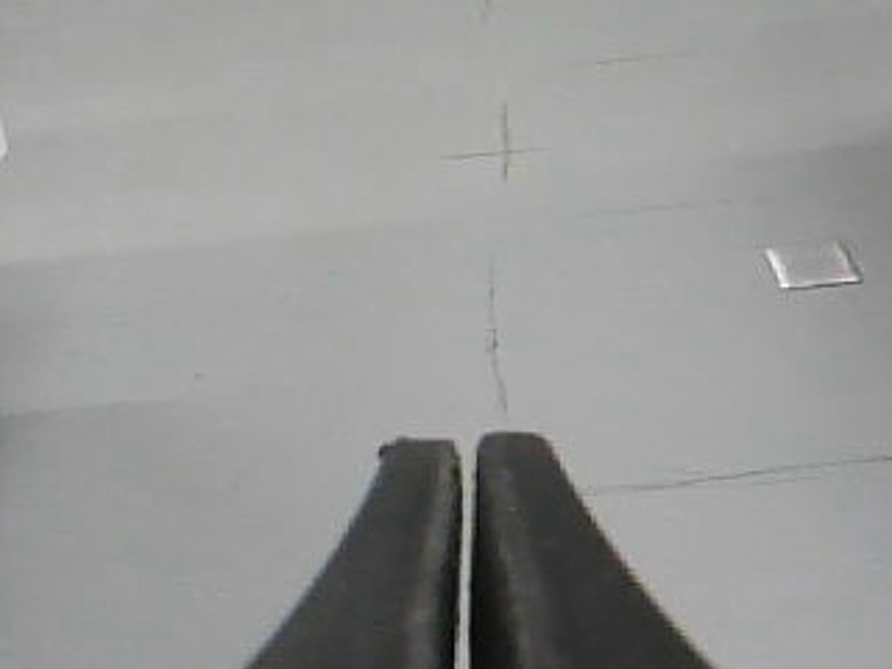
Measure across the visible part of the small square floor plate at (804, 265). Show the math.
Actual span ≈ 11.2 cm
Endpoints: (772, 270), (850, 260)
Span in the image = √((850 - 772)² + (270 - 260)²) = 79 px
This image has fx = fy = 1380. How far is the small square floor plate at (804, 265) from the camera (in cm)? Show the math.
Distance from the camera = focal length · actual span / span in the image = 1380 · 11.2 / 79 = 195.6 cm
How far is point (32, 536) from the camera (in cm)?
166.6
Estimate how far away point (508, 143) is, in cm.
253.5
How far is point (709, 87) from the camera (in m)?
2.656
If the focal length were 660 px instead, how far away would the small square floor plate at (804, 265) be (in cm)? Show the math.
Distance from the camera = focal length · actual span / span in the image = 660 · 11.2 / 79 = 93.6 cm
